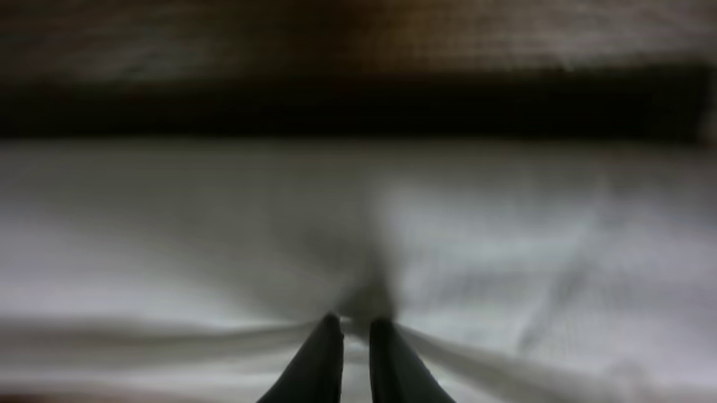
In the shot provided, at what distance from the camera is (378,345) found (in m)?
0.078

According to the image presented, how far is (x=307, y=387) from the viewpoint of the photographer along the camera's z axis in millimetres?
59

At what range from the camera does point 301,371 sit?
0.064 m

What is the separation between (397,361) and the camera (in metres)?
0.068
